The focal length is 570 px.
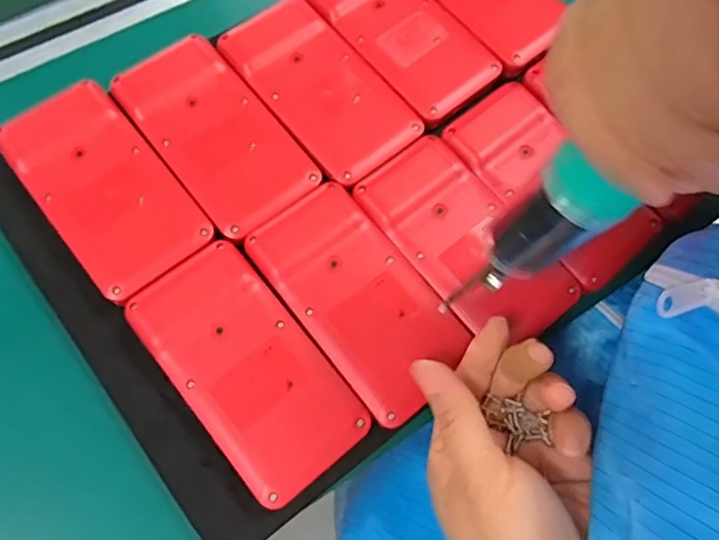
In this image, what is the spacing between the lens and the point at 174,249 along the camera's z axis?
0.286m

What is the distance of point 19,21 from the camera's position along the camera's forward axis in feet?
1.190

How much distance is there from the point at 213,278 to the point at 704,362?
21.1 cm

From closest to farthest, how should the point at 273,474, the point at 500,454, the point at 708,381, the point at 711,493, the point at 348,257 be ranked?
the point at 711,493, the point at 708,381, the point at 500,454, the point at 273,474, the point at 348,257

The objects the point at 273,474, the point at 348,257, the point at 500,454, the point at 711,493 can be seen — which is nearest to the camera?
the point at 711,493

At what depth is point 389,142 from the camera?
31.6cm

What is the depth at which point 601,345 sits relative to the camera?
329mm

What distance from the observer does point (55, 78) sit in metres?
0.360

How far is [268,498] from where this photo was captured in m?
0.250

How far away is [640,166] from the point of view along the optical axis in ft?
0.455

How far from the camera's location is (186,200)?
29.6 centimetres

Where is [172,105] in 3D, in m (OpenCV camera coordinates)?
(-0.103, -0.090, 0.313)

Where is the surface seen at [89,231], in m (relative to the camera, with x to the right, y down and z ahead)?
(-0.135, -0.019, 0.285)

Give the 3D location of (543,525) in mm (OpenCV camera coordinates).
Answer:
(68, 94, 211)

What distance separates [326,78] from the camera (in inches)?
12.85

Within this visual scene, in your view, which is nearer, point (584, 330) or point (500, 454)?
point (500, 454)

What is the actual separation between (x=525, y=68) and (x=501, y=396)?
0.197m

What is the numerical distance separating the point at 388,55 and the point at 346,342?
17.3 cm

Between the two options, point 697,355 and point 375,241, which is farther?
point 375,241

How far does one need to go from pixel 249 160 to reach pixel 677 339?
0.715 feet

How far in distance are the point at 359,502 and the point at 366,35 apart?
0.957ft

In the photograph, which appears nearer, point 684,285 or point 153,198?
point 684,285
